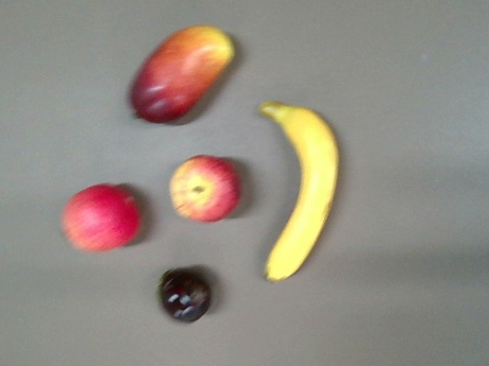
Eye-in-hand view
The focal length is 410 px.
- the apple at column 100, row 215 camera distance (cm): 42.9
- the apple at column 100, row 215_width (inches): 3.2
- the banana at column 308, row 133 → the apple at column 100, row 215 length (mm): 230
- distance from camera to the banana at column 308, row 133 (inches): 16.1
